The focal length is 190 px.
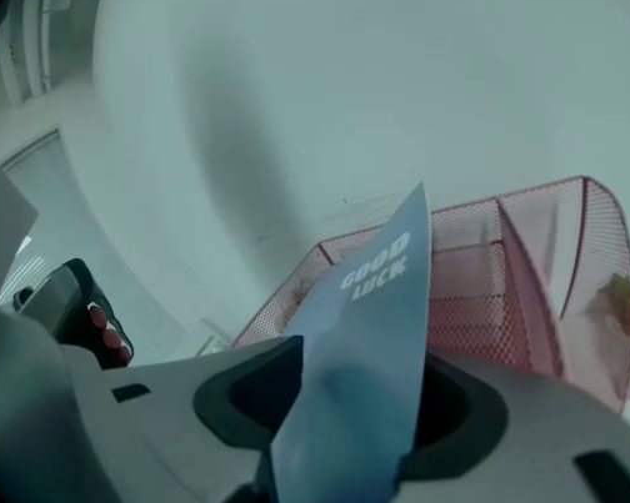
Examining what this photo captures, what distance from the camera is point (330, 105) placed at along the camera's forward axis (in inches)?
7.25

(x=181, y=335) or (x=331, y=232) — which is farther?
(x=181, y=335)

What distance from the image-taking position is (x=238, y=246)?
458 millimetres

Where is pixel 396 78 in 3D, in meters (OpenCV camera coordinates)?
(0.073, -0.172, 0.133)

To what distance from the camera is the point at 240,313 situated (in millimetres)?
727

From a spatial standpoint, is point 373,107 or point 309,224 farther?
point 309,224

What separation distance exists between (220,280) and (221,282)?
0.011 meters

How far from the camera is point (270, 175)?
29.0 centimetres

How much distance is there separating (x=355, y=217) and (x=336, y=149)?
9.7cm

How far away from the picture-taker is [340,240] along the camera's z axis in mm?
264

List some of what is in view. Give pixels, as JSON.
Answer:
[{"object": "organizer", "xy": [508, 270]}, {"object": "notebook", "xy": [363, 335]}]

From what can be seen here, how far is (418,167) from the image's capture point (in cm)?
17.9

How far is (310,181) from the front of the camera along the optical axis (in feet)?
0.864

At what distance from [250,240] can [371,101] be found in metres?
0.350

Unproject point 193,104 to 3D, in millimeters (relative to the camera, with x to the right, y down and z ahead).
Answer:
(-235, -266, 272)

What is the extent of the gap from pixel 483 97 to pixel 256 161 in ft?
1.008

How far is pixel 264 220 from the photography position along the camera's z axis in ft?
1.181

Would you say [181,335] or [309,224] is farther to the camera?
[181,335]
